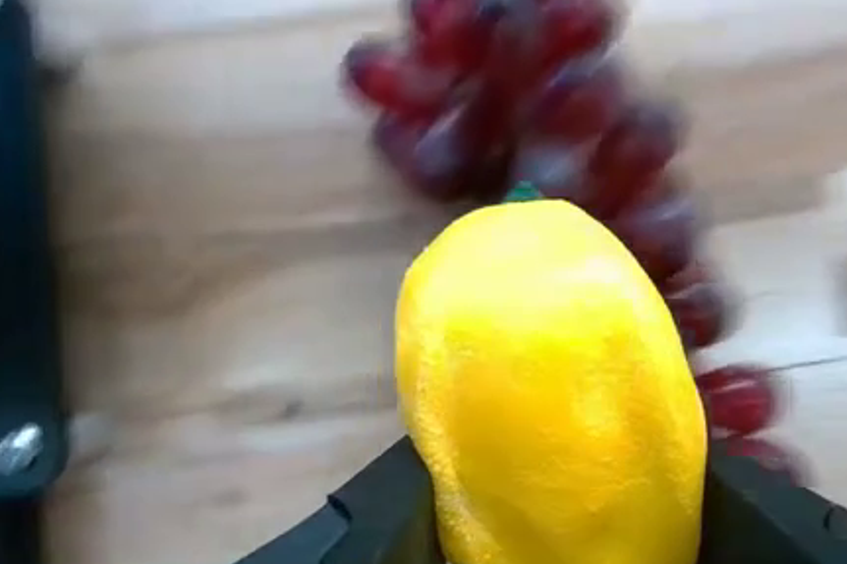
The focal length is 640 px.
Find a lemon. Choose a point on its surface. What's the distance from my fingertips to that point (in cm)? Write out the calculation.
Where the fingertips would meet: at (570, 455), depth ≈ 11.0 cm
Lemon: at (549, 421), depth ≈ 8.0 cm
Forward = object depth - fingertip depth = 8.0 - 11.0 = -3.0 cm
Right of the fingertips ≈ -0.5 cm
Down from the fingertips ≈ -0.9 cm
Total distance = sqrt(forward^2 + right^2 + down^2) = sqrt((-3.0)^2 + (-0.5)^2 + (-0.9)^2) = 3.2 cm
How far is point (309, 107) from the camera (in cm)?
17.1
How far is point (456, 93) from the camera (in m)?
0.137
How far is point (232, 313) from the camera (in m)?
0.174
